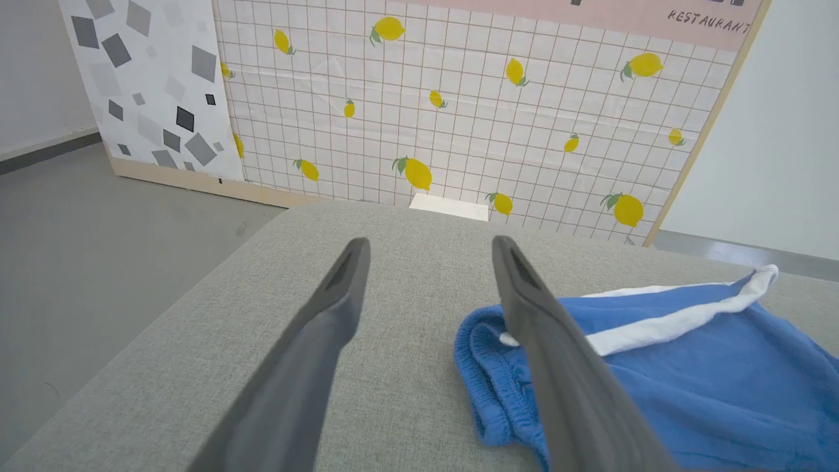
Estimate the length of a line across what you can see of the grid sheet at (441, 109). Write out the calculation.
Actual size ≈ 120.7 cm
Opposite edges: (230, 77), (692, 148)
Size in the image = √((692 − 230)² + (148 − 77)²) = 467 px
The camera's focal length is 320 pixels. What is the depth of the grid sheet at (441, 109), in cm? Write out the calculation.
Depth = focal length × actual size / size in the image = 320 × 120.7 / 467 = 82.7 cm
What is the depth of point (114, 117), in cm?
101.2
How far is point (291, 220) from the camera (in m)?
0.42
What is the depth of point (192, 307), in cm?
27.8
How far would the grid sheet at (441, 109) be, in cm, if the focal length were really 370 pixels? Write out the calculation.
Depth = focal length × actual size / size in the image = 370 × 120.7 / 467 = 95.6 cm
